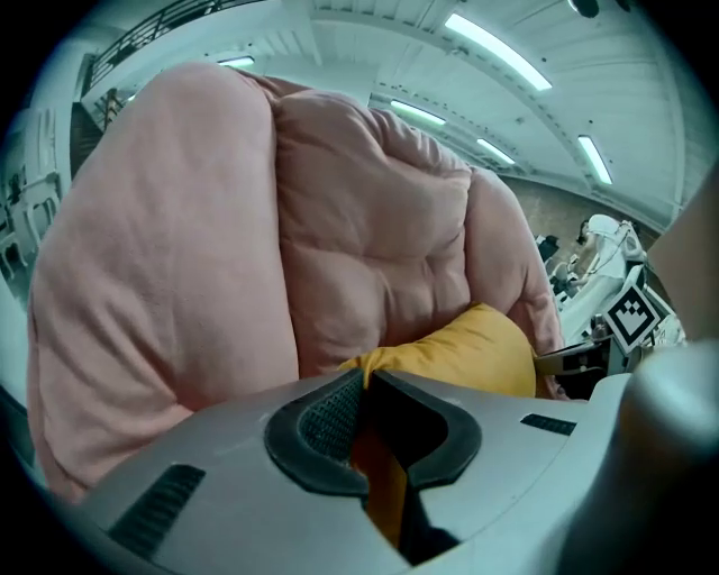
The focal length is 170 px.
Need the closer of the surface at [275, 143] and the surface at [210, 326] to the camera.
the surface at [210, 326]
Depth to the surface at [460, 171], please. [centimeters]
24.6 cm
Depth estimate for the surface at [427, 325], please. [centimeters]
27.9 cm
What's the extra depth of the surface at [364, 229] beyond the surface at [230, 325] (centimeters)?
11.1 cm
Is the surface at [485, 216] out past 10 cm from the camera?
yep
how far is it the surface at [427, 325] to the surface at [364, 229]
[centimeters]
19.4 cm
